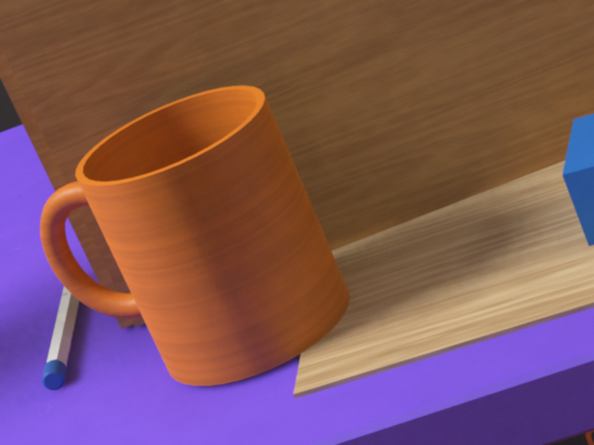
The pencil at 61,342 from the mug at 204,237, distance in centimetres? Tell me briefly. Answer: Approximately 13.1 centimetres.
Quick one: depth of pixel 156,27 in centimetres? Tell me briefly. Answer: Roughly 75.6 centimetres.
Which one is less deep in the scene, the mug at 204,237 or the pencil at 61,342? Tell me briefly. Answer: Should be the mug.
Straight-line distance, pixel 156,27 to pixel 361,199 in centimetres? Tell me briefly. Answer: They're about 10.9 centimetres apart.
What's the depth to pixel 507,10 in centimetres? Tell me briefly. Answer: About 76.0 centimetres from the camera.
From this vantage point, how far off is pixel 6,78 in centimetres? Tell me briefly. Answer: It's 76.4 centimetres away.
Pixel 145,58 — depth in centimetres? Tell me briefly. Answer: Roughly 76.1 centimetres from the viewpoint.
